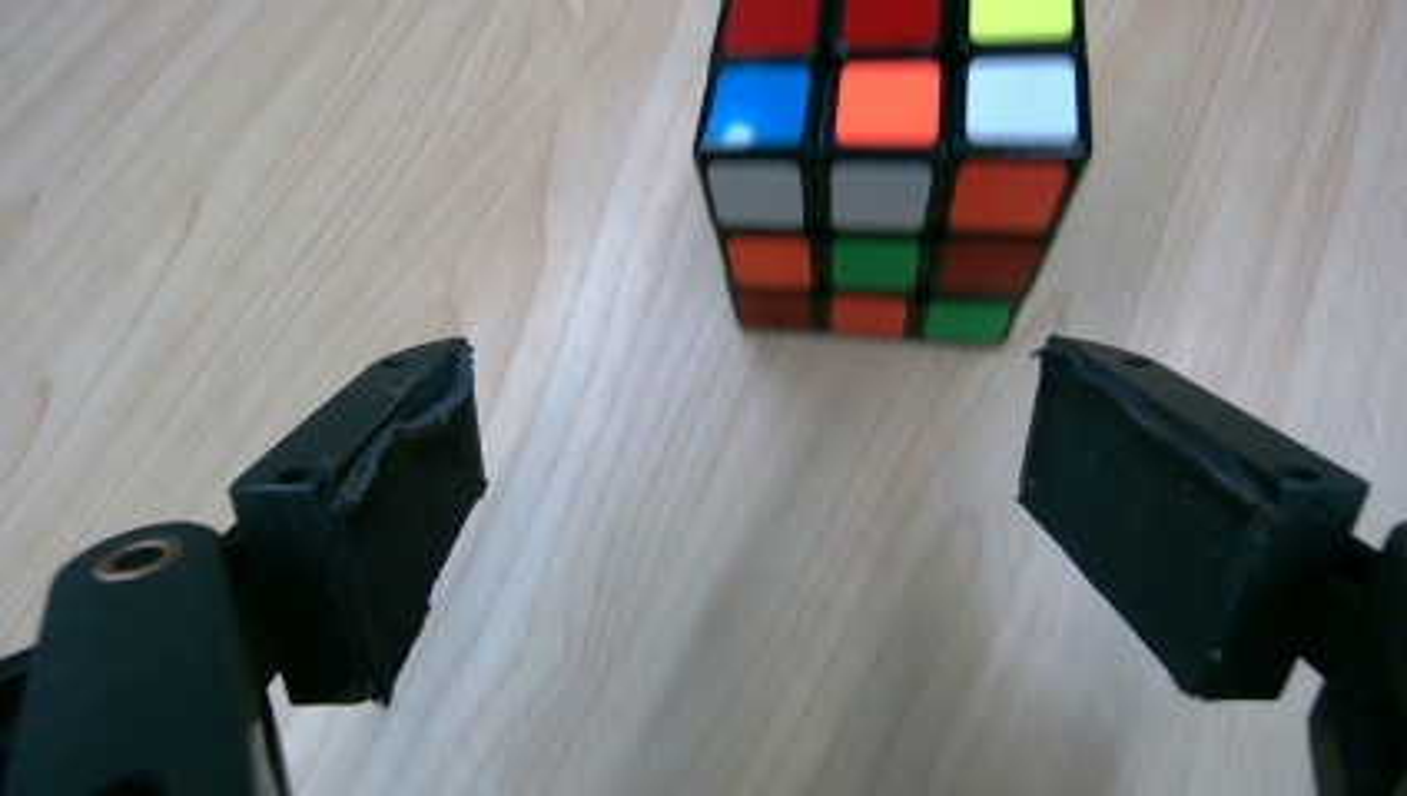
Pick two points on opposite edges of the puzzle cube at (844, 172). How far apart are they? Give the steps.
Physical size ≈ 5.3 cm
Opposite edges: (701, 172), (1076, 172)
Size in the image = 1076 − 701 = 375 px
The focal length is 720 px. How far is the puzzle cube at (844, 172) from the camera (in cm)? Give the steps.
Distance from the camera = focal length × physical size ÷ size in the image = 720 × 5.3 ÷ 375 = 10.2 cm
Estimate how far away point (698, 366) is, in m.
0.156
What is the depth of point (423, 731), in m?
0.137
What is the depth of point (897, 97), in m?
0.103
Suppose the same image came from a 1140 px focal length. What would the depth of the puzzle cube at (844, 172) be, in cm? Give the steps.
Distance from the camera = focal length × physical size ÷ size in the image = 1140 × 5.3 ÷ 375 = 16.1 cm
